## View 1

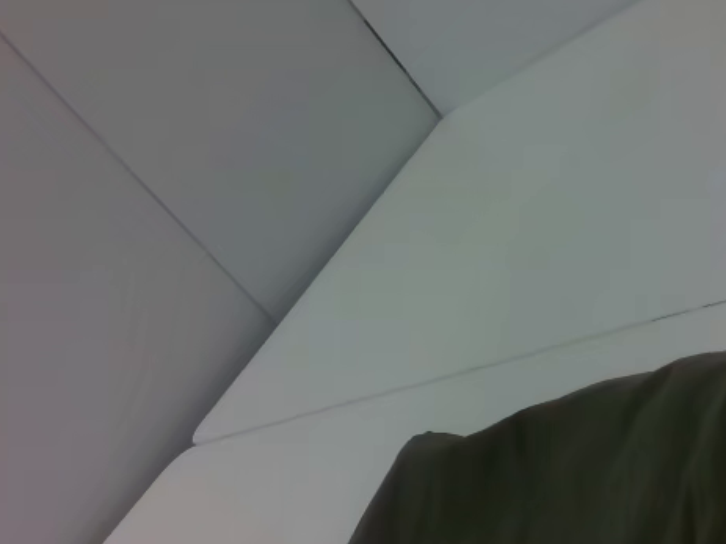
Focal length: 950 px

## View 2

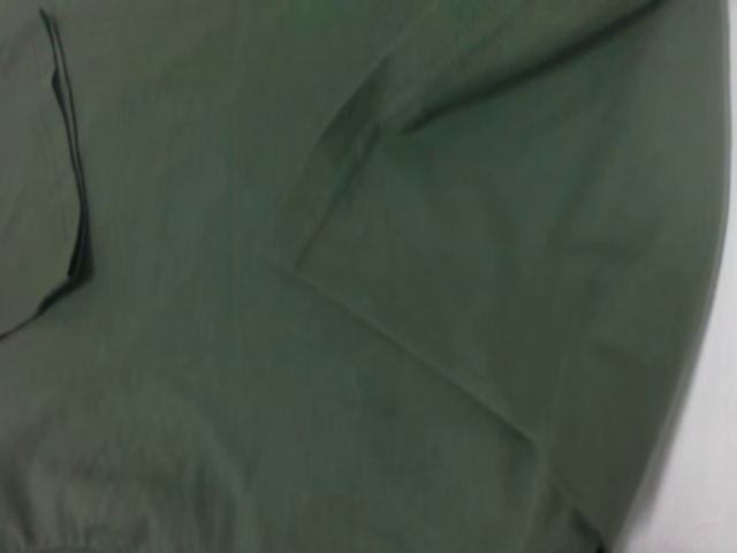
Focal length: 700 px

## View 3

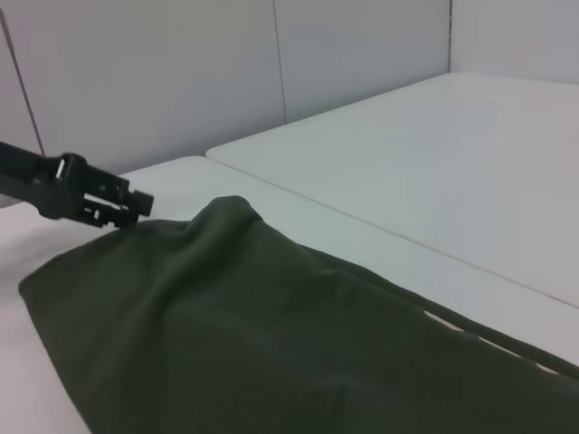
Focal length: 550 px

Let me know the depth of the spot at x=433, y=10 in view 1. Estimated at 1145 mm.
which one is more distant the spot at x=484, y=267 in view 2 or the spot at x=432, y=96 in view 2 Probably the spot at x=432, y=96 in view 2.
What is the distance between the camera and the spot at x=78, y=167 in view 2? It's 357 mm away.
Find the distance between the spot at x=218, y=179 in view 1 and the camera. Looks like 1042 mm.
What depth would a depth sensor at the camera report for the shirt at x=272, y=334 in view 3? 387 mm or so.
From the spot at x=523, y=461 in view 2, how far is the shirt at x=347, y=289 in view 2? Somewhere around 85 mm.
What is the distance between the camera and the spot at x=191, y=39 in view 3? It's 792 mm away.
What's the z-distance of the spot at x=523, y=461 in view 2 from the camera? Maybe 214 mm.
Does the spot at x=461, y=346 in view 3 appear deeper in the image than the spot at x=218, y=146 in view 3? No.
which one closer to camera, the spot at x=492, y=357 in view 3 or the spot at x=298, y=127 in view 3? The spot at x=492, y=357 in view 3, I think.
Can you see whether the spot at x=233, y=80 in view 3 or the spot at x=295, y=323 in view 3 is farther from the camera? The more distant is the spot at x=233, y=80 in view 3.
